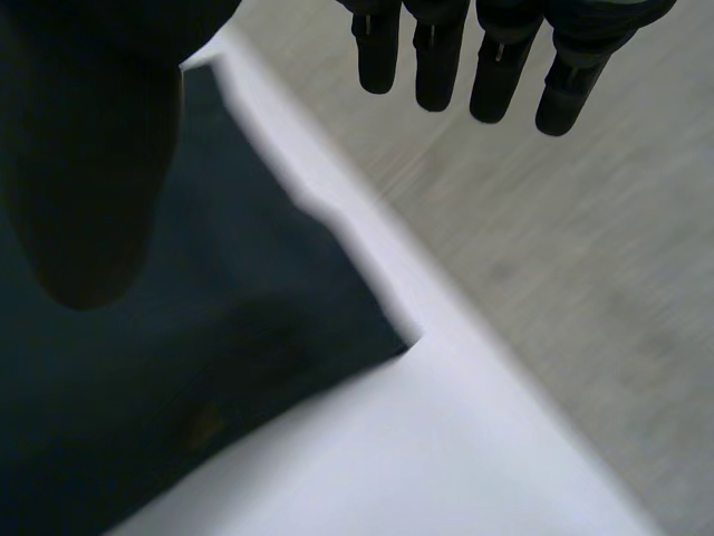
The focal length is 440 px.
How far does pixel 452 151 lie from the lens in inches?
24.59

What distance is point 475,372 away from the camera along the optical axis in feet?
1.706

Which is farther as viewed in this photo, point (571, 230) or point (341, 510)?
point (571, 230)

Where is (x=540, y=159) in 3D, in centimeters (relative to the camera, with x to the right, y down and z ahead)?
(24.3, -13.6, 56.7)

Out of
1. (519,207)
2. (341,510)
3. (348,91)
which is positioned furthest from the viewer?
(348,91)

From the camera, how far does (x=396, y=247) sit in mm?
628

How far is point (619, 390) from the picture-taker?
551 millimetres

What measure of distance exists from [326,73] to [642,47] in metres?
0.437

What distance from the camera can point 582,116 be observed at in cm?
53.6

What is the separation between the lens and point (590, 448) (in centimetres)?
57.6

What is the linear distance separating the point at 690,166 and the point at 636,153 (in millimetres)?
55

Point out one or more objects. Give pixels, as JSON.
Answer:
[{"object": "shorts", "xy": [169, 381]}]

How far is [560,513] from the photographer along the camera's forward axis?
0.432 metres

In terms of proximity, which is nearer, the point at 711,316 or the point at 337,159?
the point at 711,316

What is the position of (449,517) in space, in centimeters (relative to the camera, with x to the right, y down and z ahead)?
(7.1, 18.8, 32.4)

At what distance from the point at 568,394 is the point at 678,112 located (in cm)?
36.6

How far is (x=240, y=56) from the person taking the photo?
0.748 meters

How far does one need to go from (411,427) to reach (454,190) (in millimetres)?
370
